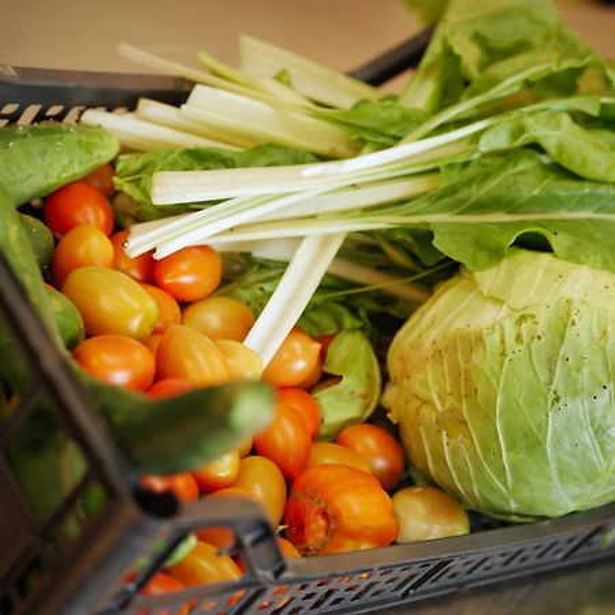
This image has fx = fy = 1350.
Ignore everything else; how wide is the red tomato at 338,511? Answer in centimetres. Number only.
6.2
